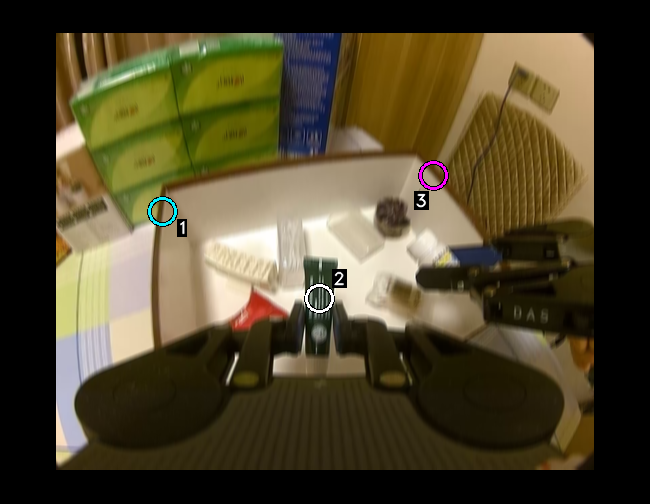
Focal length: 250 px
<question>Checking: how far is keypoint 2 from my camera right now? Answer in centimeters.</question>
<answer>12.9 cm</answer>
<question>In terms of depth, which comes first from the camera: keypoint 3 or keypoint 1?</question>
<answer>keypoint 1</answer>
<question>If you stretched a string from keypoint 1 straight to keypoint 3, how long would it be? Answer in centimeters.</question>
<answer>33.0 cm</answer>
